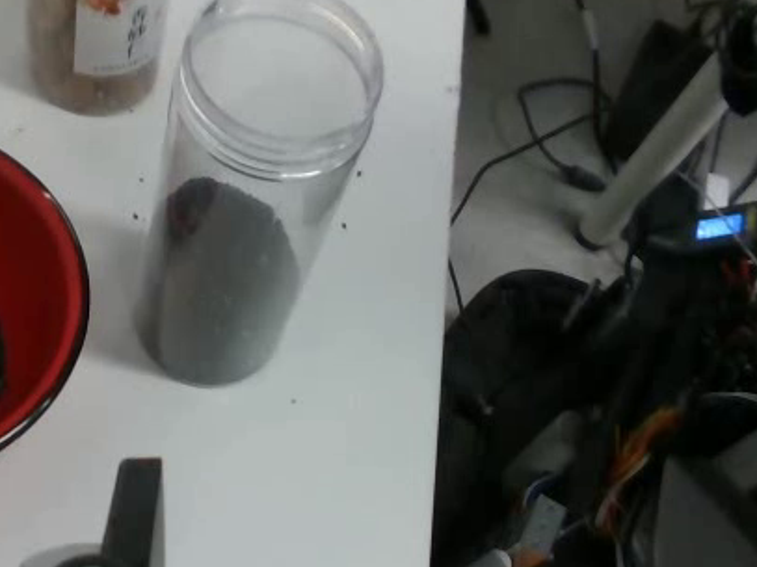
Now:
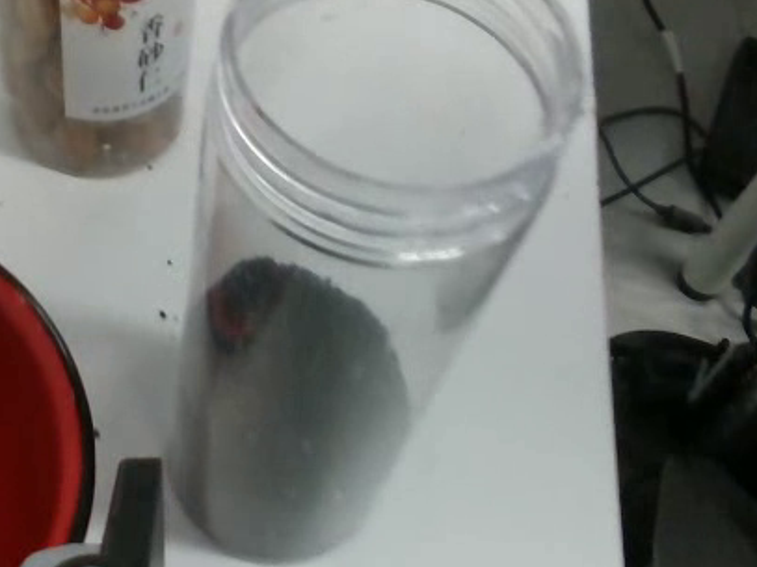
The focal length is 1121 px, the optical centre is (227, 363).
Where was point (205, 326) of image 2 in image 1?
[164, 222]
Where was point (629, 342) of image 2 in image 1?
[520, 278]
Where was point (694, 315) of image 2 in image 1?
[586, 261]
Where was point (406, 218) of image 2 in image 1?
[281, 152]
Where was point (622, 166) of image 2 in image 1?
[535, 129]
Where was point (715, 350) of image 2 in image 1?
[587, 287]
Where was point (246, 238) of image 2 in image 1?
[193, 164]
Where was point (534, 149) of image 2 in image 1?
[357, 116]
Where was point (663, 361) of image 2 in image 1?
[545, 294]
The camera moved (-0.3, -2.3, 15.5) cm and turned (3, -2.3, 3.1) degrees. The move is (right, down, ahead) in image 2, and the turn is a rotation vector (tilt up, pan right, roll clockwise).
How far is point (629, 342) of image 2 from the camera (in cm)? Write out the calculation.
In image 1: (520, 278)
Lens distortion: small
Without the rotation = (520, 278) rotated by (-3, 2.3, -3.1) degrees = (564, 319)
Shift in x = 564 − 629 = -65 px
Pixels from centre = 564 − 227 = 337 px
Depth = (focal length × move right − pixels from centre × move ahead) ÷ shift = (1121 × (-0.3) − 337 × 15.5) ÷ (-65) = (-336.3 − 5223.5) ÷ (-65) = -5559.8 ÷ (-65) = 85.5 cm
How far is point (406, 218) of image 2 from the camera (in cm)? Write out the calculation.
In image 1: (281, 152)
Lens distortion: small
Without the rotation = (281, 152) rotated by (-3, 2.3, -3.1) degrees = (316, 208)
Shift in x = 316 − 406 = -90 px
Pixels from centre = 316 − 227 = 89 px
Depth = (focal length × move right − pixels from centre × move ahead) ÷ shift = (1121 × (-0.3) − 89 × 15.5) ÷ (-90) = (-336.3 − 1379.5) ÷ (-90) = -1715.8 ÷ (-90) = 19.1 cm
